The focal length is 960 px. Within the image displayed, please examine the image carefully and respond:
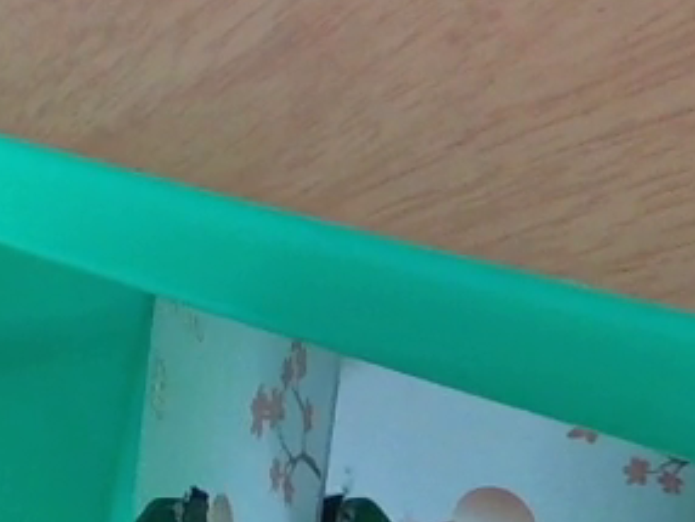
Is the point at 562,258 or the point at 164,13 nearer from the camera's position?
the point at 562,258

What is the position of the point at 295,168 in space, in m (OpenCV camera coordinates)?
(-0.009, -0.016, 0.166)

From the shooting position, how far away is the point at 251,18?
0.167 m

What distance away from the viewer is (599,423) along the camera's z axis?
74mm

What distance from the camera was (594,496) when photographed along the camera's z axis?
144 millimetres

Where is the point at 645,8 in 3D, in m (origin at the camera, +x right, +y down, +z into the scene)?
(0.044, -0.037, 0.143)

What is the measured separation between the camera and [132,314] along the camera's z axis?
0.543ft

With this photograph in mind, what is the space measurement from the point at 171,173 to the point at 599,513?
92 millimetres

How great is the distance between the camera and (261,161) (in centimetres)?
16.8

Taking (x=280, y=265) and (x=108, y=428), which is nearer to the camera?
(x=280, y=265)

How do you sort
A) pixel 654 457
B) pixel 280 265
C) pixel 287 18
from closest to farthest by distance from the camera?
pixel 280 265
pixel 654 457
pixel 287 18

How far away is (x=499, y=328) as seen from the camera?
7.6 cm

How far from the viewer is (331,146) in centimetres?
16.3

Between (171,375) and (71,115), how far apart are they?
0.184 feet

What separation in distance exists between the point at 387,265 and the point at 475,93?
0.080 meters

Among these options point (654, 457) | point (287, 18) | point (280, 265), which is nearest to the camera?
point (280, 265)

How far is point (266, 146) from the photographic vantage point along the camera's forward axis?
0.168 m

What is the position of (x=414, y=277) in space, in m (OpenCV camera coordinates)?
(0.005, 0.001, 0.079)

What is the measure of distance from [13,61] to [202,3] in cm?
4.6

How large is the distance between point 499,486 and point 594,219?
0.043m

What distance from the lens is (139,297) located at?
16.6 centimetres

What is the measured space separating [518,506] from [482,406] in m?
0.016

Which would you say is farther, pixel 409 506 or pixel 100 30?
pixel 100 30
